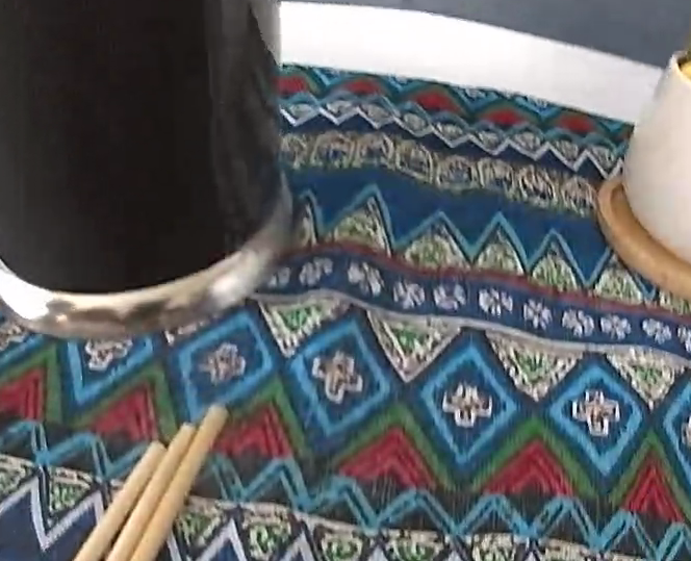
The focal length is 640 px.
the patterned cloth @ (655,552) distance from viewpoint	14 cm
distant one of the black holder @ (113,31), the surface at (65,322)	The surface at (65,322)
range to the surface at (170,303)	19 cm
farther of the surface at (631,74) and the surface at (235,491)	The surface at (631,74)
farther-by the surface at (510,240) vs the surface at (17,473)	8 cm
